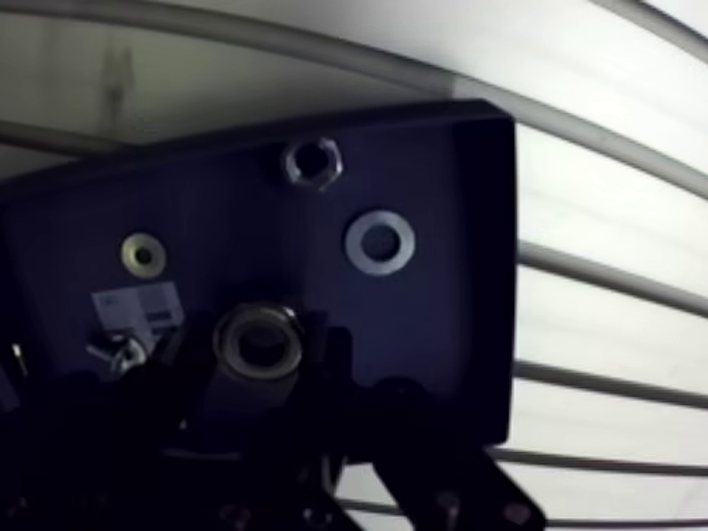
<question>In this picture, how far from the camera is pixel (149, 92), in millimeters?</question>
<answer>about 166 millimeters</answer>
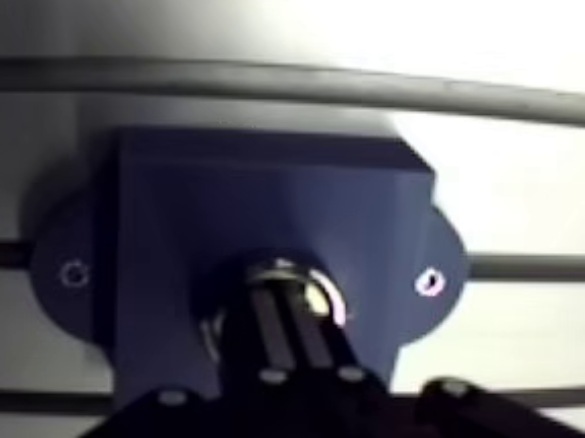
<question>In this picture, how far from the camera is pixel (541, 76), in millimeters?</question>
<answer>about 205 millimeters</answer>
